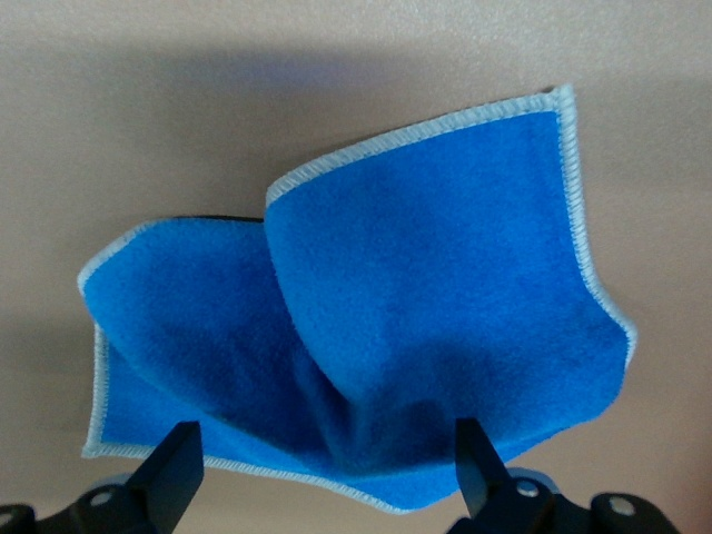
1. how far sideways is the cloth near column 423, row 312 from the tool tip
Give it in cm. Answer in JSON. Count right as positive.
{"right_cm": 3.4}
